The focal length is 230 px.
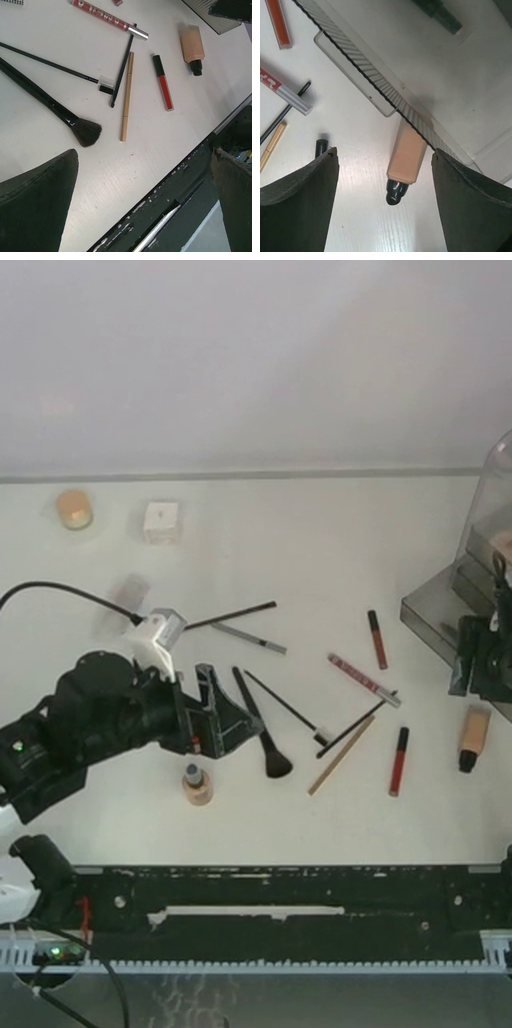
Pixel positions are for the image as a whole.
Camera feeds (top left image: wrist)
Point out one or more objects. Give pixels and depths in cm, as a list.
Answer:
- fluffy black brush [28,86]: 29.0 cm
- red lip tube [163,83]: 40.5 cm
- tan pencil [126,99]: 36.7 cm

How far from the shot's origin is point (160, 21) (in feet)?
1.424

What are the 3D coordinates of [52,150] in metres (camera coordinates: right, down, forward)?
(-0.095, 0.033, 0.303)

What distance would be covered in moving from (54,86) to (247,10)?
0.947 feet

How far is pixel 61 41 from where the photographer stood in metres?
0.328

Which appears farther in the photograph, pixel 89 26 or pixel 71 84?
pixel 89 26

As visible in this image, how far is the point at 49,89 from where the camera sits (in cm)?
31.1

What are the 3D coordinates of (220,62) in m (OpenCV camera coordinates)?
(0.228, -0.152, 0.522)

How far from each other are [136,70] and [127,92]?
0.048 meters

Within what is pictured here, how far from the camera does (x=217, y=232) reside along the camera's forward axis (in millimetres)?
440

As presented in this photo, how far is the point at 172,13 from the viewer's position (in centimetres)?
45.5

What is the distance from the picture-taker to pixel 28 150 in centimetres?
28.8

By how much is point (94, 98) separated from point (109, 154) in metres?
0.087

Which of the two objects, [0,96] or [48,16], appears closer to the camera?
[0,96]

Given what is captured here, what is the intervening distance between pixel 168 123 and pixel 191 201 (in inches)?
6.06

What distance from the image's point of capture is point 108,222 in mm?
330

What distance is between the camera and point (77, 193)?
0.312 metres

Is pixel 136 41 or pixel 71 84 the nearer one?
pixel 71 84
